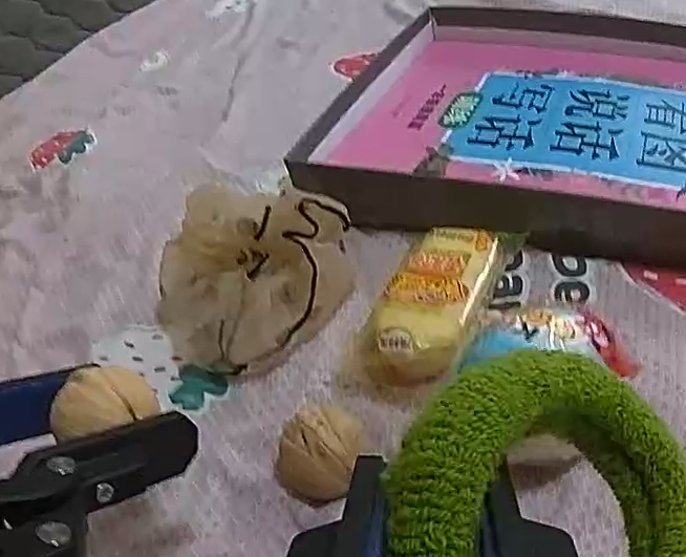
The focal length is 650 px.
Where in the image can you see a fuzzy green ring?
(544, 510)

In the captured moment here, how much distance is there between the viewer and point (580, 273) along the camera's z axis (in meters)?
0.282

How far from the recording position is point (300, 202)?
0.284m

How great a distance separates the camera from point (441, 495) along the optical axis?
0.097 m

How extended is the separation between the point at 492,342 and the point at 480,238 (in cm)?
10.0

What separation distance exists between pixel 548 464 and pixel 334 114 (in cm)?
25.6

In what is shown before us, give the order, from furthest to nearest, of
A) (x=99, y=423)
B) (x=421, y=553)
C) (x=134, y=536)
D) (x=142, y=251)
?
(x=142, y=251) > (x=134, y=536) > (x=99, y=423) > (x=421, y=553)

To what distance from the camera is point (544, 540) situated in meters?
0.087

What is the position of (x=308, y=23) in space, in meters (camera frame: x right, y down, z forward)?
(-0.037, -0.238, 0.571)

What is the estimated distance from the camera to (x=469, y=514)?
0.314 ft

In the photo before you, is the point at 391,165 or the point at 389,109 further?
the point at 389,109

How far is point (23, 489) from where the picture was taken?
0.121 metres

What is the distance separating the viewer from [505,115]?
0.391m

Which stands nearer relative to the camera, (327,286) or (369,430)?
(369,430)

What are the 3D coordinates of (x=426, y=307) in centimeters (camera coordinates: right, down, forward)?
(3.2, 1.1, 24.5)

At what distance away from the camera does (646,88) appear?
388mm

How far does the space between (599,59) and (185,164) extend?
303mm

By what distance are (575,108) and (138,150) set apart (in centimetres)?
29.9
